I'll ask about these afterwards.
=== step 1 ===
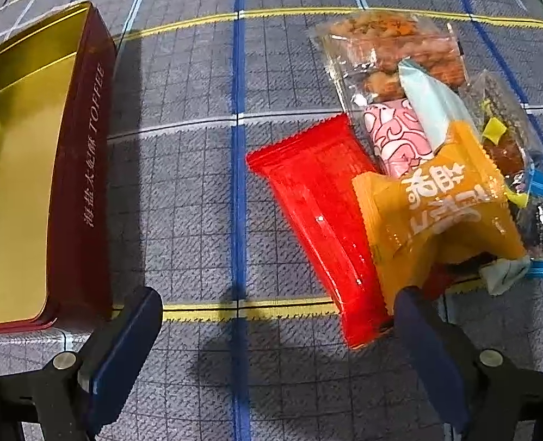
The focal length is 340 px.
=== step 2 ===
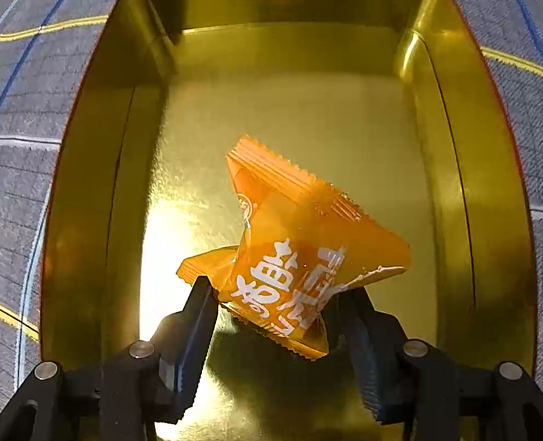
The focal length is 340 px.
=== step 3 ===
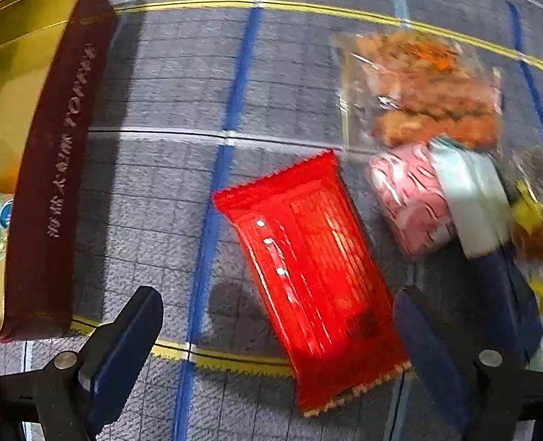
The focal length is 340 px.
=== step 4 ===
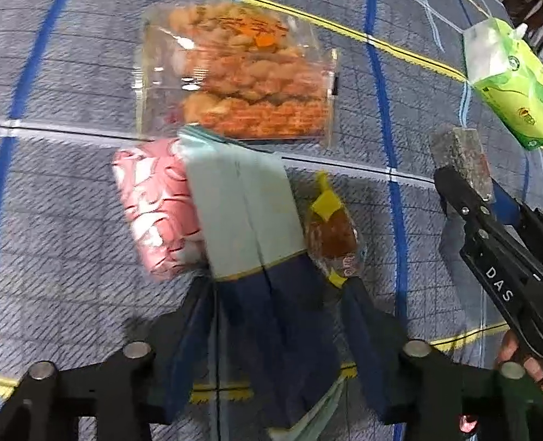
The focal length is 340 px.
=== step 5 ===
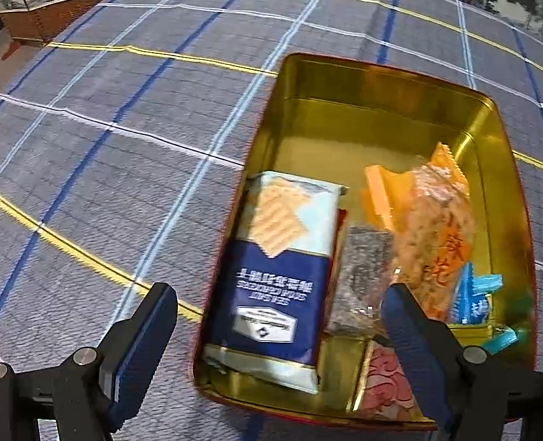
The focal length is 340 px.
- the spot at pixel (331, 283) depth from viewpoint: 17.4 cm
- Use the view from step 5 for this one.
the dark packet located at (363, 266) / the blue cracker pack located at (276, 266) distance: 4.6 cm
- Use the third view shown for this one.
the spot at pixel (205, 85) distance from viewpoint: 18.2 cm
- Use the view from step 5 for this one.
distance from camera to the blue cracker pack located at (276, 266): 17.6 cm
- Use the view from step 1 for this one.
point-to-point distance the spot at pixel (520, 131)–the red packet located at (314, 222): 12.7 cm
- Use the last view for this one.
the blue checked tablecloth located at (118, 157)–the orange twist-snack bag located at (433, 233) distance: 23.7 cm
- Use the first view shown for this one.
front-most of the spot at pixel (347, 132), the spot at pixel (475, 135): the spot at pixel (475, 135)
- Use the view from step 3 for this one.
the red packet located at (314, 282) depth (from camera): 14.4 cm
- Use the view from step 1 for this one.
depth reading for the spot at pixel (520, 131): 14.2 cm
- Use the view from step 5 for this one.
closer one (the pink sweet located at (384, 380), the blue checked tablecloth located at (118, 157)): the pink sweet
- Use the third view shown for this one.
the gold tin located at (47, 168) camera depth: 13.8 cm
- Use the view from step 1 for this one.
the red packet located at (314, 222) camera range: 15.8 cm
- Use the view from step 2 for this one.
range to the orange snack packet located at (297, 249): 9.5 cm
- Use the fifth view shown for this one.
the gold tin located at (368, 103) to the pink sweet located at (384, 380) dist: 21.4 cm
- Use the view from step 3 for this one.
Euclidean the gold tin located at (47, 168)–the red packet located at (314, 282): 14.0 cm
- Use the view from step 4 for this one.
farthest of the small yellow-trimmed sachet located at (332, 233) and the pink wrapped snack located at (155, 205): the small yellow-trimmed sachet
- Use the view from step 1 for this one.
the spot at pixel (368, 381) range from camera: 14.1 cm
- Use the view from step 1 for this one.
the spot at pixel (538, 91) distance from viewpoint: 19.0 cm
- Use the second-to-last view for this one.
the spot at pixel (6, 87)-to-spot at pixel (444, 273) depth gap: 8.8 cm
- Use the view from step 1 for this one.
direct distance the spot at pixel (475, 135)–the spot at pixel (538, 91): 14.9 cm
